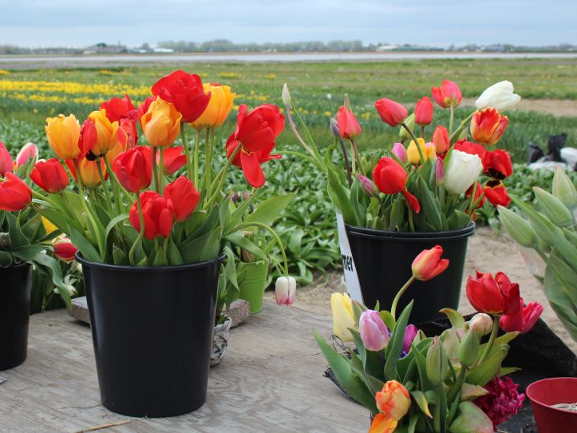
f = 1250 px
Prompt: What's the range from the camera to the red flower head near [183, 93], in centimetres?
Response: 189

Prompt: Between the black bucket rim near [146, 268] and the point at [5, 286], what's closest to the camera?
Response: black bucket rim near [146, 268]

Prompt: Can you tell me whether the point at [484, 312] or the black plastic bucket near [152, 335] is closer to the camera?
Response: point at [484, 312]

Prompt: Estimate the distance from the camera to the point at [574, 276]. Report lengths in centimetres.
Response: 174

